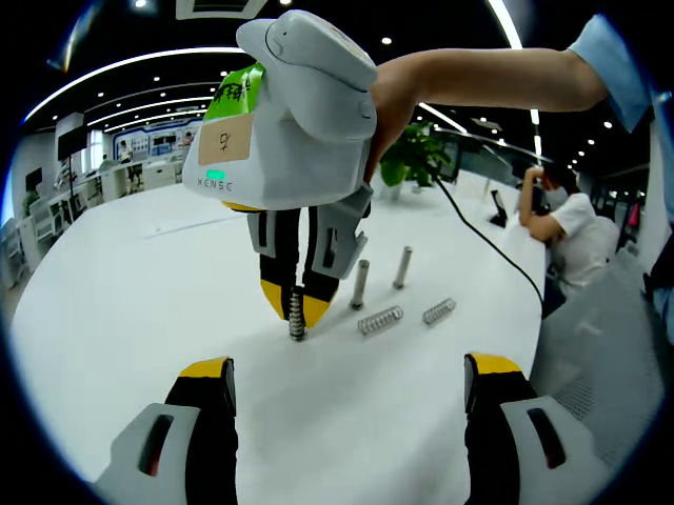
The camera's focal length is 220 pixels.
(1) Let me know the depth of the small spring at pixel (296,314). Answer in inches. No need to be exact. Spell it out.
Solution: Seven inches
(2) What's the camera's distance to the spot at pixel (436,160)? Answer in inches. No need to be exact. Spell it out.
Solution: Twenty-five inches
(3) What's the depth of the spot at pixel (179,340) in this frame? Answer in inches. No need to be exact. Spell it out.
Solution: Seven inches
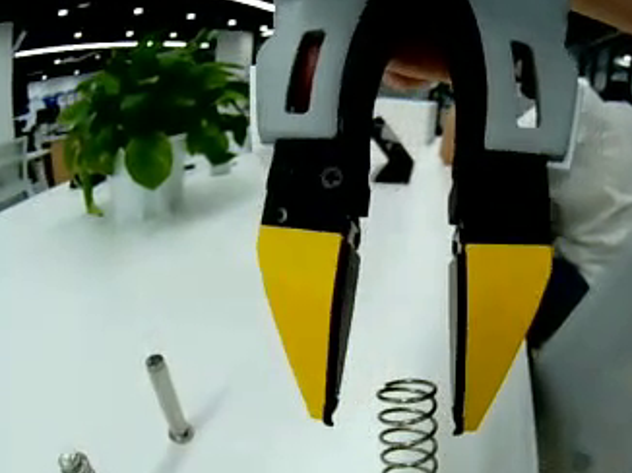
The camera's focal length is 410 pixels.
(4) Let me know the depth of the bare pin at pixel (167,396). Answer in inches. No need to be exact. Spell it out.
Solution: Nine inches
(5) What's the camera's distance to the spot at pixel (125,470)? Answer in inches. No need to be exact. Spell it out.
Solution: Eight inches
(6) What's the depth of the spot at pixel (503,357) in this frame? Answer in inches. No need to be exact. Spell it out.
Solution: Three inches
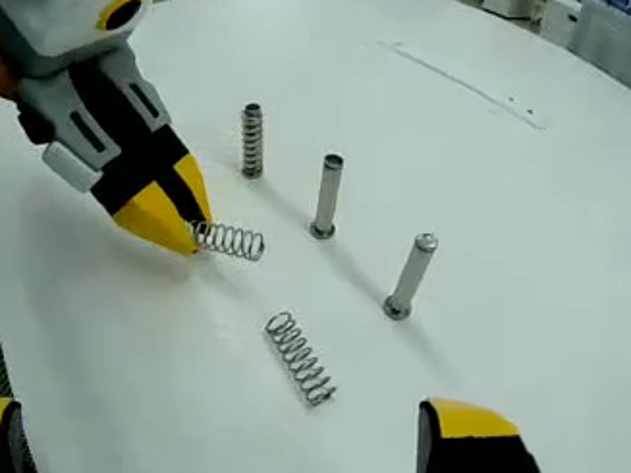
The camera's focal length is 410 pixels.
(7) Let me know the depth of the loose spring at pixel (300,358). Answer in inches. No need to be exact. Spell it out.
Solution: Eight inches
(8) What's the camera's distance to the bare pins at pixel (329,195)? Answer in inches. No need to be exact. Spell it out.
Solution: Ten inches
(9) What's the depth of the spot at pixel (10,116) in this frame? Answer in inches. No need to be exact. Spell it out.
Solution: Fourteen inches
